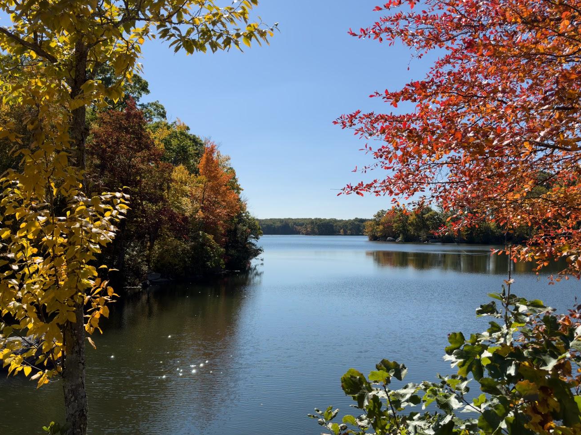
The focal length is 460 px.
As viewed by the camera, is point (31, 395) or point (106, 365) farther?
point (106, 365)

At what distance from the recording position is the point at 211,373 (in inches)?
362

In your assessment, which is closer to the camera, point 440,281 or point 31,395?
point 31,395

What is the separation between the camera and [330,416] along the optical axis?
2591 millimetres

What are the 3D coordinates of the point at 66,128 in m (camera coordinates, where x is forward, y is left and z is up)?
(2.10, 1.04, 0.41)

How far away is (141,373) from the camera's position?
9.04 meters

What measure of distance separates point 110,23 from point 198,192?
25.0 m

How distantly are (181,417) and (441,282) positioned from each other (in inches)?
757

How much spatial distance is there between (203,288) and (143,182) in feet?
19.6

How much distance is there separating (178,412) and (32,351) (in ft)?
18.3

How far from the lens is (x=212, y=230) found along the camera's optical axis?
88.2ft

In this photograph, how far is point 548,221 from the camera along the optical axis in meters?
4.13

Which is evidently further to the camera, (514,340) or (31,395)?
(31,395)

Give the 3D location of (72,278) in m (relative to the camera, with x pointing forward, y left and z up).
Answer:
(2.10, 1.02, -0.28)

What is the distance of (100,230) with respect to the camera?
225 centimetres

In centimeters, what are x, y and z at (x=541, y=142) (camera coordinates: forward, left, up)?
(253, -135, 40)

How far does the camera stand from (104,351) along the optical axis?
10.4 meters

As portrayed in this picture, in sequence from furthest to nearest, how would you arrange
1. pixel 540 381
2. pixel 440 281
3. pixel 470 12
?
pixel 440 281 → pixel 470 12 → pixel 540 381

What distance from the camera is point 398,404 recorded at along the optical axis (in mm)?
1764

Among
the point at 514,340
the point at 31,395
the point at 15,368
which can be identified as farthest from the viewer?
the point at 31,395

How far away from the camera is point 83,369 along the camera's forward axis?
240cm

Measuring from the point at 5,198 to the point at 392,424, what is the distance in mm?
2126

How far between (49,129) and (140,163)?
1782cm
